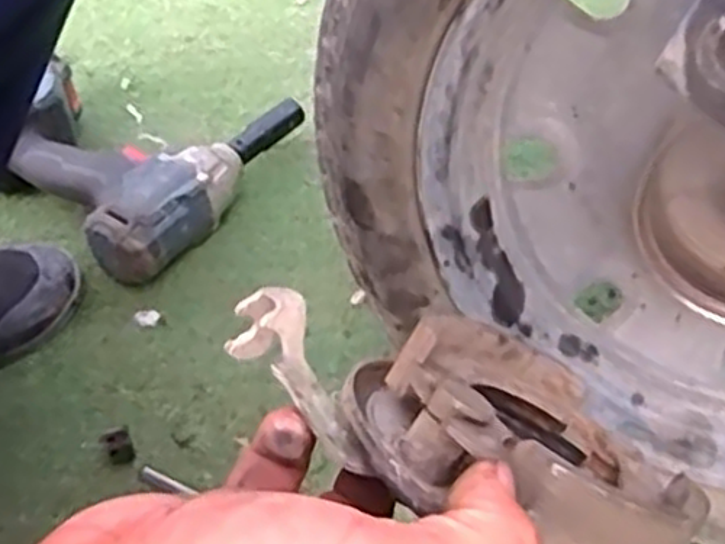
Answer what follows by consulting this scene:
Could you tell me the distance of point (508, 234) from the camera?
489 millimetres

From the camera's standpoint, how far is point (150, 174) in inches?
26.38

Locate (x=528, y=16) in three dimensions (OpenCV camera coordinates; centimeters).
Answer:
(7.3, -11.3, 40.8)

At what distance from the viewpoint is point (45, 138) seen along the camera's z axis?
0.72 meters

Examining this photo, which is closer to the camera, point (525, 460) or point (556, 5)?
point (525, 460)

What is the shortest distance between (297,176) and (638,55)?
1.264ft

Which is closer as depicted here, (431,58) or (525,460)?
(525,460)

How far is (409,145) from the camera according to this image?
434mm

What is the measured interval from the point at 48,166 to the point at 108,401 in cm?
20.0

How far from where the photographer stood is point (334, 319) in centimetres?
64.7

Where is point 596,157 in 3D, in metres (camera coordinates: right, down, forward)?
(0.115, -0.056, 0.451)

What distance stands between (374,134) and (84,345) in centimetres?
31.1

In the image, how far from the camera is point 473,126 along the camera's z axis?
0.45 metres

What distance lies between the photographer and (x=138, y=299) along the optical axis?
66.5 cm

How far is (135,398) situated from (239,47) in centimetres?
43.2

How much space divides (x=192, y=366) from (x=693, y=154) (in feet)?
1.18

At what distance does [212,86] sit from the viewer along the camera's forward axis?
86.1 centimetres

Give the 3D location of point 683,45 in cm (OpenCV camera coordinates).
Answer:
(9.6, -6.7, 27.4)

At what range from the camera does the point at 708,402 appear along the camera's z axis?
49.8cm

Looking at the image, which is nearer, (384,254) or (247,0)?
(384,254)

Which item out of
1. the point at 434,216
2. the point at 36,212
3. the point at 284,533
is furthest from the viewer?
the point at 36,212

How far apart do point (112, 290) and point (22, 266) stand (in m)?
0.06

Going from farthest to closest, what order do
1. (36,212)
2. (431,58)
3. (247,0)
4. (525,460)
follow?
1. (247,0)
2. (36,212)
3. (431,58)
4. (525,460)
